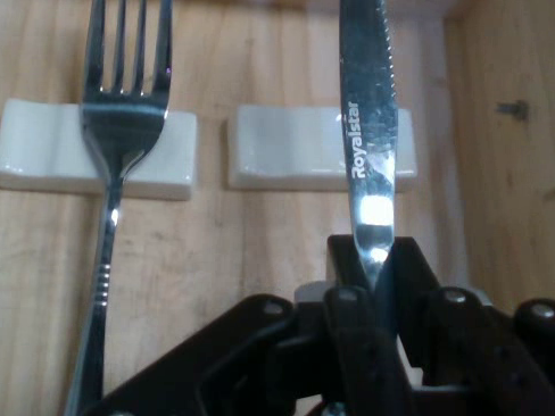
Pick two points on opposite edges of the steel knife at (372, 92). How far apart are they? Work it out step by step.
Actual size ≈ 1.4 cm
Edge pixels: (341, 94), (395, 92)
Apparent size = √((395 − 341)² + (94 − 92)²) = 54 px
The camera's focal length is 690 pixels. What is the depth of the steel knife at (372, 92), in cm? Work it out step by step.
Depth = focal length × actual size ÷ apparent size = 690 × 1.4 ÷ 54 = 17.9 cm
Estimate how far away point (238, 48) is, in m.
0.300
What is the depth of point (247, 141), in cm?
26.8
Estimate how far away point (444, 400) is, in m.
0.109
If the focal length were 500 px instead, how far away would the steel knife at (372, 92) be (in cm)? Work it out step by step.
Depth = focal length × actual size ÷ apparent size = 500 × 1.4 ÷ 54 = 13.0 cm
